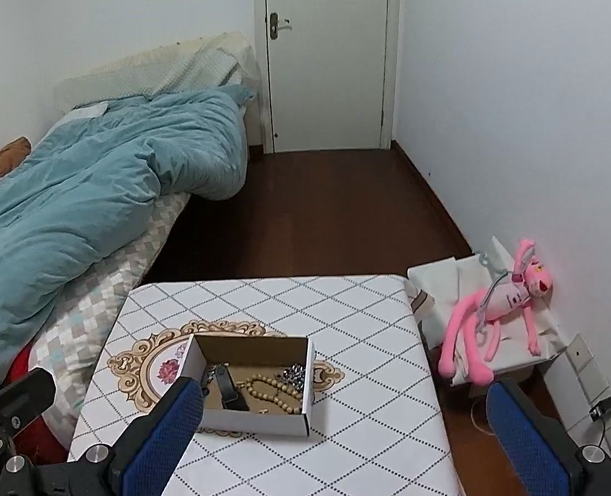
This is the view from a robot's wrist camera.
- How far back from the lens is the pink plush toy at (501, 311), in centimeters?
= 82.5
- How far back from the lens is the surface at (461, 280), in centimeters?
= 97.2
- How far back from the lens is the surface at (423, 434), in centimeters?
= 39.3
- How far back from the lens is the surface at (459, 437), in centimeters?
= 77.2
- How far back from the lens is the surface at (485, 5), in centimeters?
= 86.8
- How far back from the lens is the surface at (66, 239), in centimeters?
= 58.6
